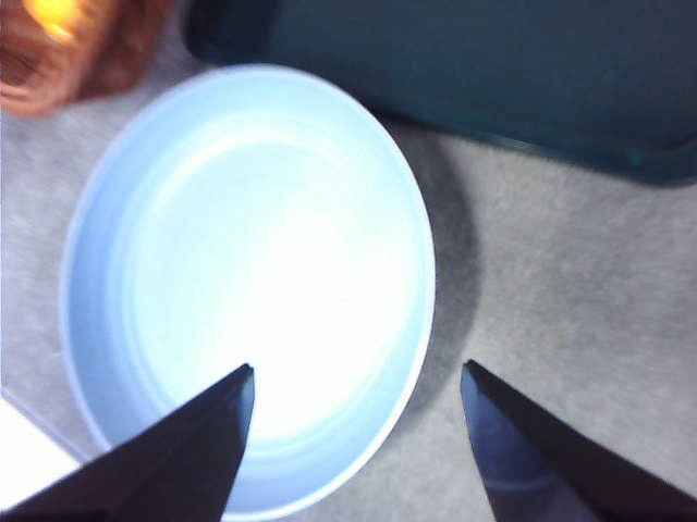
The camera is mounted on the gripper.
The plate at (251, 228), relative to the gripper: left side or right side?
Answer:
From what I can see, left.
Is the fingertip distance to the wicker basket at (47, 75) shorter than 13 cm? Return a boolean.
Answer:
false
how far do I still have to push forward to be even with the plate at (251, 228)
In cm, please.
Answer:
Approx. 13.1 cm.
